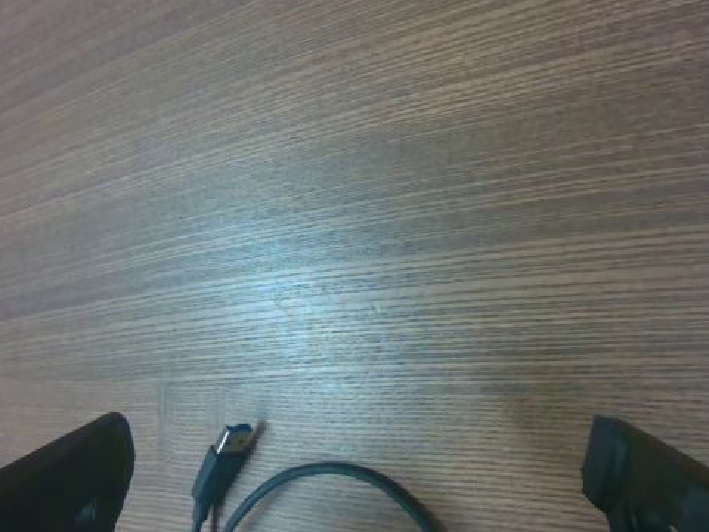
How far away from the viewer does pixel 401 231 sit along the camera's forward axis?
193 millimetres

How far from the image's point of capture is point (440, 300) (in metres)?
0.183

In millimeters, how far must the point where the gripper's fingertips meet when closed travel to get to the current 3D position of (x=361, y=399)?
99

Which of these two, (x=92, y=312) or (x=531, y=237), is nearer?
(x=531, y=237)

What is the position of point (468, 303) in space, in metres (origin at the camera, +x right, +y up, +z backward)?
(0.043, -0.014, -0.178)

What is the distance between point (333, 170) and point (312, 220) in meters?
0.024

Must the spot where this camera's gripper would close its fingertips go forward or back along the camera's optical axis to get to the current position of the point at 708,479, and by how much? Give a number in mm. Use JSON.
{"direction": "back", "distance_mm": 29}

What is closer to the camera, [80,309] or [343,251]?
[343,251]

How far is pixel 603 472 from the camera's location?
0.292ft

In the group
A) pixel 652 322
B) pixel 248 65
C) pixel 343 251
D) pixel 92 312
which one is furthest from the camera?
pixel 92 312

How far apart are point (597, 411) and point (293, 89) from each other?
184mm

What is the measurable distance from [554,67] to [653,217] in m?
0.066

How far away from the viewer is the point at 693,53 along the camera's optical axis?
155 millimetres

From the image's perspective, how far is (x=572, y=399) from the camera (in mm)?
159

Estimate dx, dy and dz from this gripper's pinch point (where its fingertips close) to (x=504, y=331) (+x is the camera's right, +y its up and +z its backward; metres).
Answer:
(0.052, 0.011, -0.076)

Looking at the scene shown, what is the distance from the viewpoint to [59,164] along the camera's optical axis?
29.6cm

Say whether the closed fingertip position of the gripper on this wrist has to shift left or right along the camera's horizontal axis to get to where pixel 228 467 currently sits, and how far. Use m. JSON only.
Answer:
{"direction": "left", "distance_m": 0.057}

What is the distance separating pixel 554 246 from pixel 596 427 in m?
0.086

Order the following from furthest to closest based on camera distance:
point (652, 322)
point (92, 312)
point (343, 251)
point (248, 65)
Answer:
point (92, 312), point (248, 65), point (343, 251), point (652, 322)

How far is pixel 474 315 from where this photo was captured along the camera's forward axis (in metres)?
0.176

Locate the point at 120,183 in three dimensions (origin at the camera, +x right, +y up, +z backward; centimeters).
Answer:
(-13.0, 4.6, -26.9)

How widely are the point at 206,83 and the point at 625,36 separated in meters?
0.193

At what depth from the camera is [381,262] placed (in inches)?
7.68

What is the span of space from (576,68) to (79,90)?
0.282 metres

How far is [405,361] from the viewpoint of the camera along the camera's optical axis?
186mm

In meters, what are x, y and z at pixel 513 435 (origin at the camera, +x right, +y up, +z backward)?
(0.056, -0.059, -0.166)
